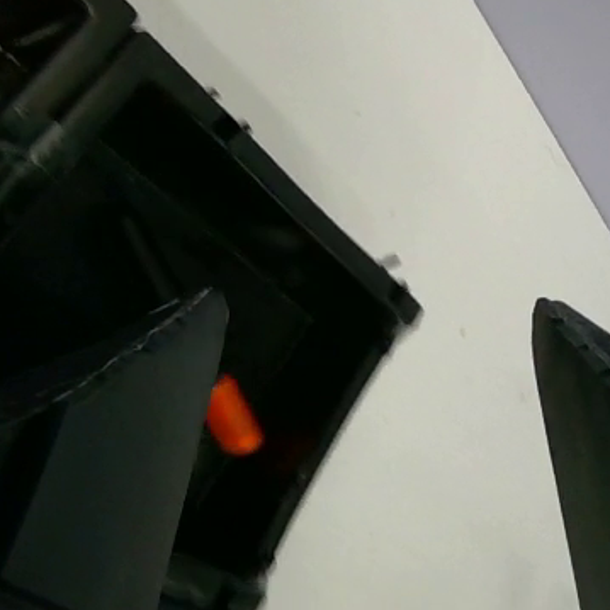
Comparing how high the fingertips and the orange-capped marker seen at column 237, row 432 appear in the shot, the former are higher.
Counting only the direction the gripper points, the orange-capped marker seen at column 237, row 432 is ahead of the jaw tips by 2.4 cm.
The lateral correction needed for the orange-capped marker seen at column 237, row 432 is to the left.
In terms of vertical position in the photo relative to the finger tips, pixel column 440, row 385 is further down.
